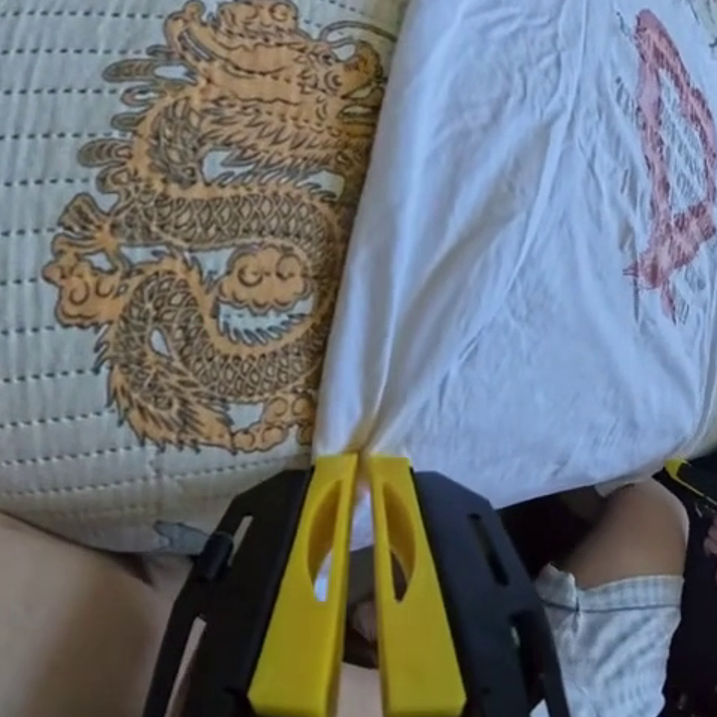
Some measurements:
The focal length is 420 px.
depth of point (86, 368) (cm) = 13
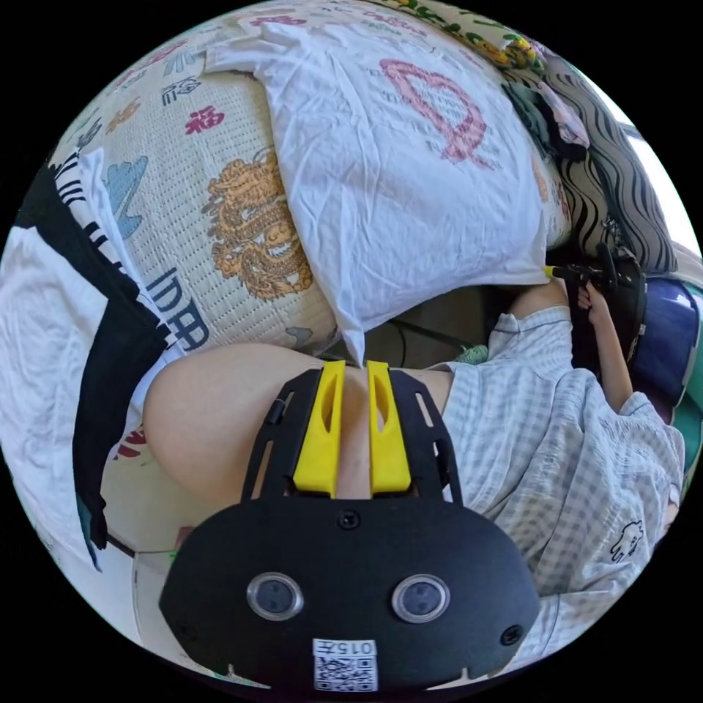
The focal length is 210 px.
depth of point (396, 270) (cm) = 26
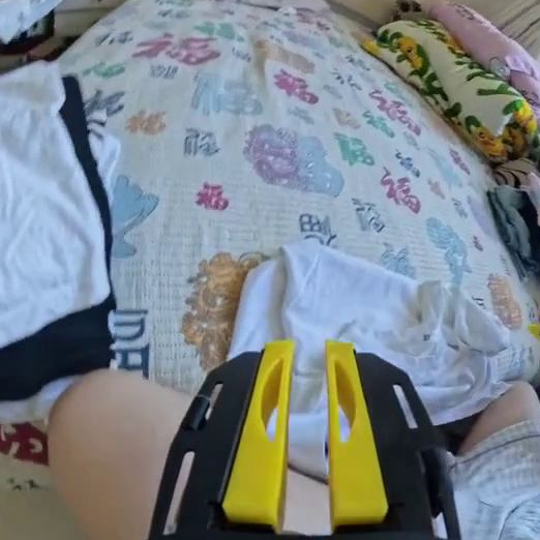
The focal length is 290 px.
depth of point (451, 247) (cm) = 66
